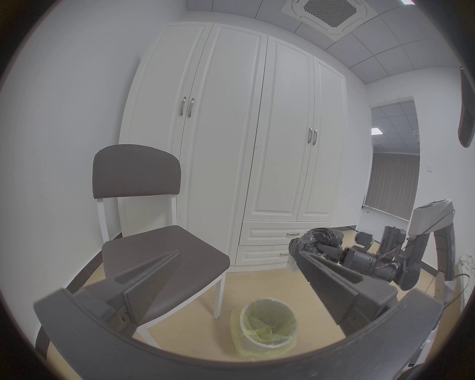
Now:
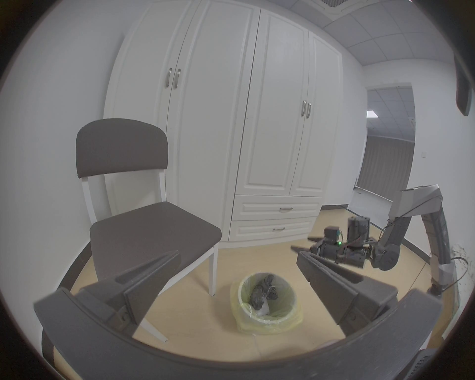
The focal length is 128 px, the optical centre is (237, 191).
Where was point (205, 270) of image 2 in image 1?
[211, 293]
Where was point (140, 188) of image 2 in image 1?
[151, 209]
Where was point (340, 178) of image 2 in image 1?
[347, 199]
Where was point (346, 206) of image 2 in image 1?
[354, 227]
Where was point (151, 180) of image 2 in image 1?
[163, 204]
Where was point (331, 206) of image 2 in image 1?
[339, 228]
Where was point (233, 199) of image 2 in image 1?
[241, 225]
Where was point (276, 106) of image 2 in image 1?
[283, 134]
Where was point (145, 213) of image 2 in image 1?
[156, 236]
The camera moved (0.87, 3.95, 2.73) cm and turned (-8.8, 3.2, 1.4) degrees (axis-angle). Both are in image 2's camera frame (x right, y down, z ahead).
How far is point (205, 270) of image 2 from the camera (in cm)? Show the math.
Same point in image 1: (211, 293)
Lens distortion: too large to triangulate
Estimated depth ≈ 70.5 cm
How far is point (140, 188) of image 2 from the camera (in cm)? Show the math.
Same point in image 1: (151, 209)
Lens distortion: too large to triangulate
Estimated depth ≈ 61.5 cm
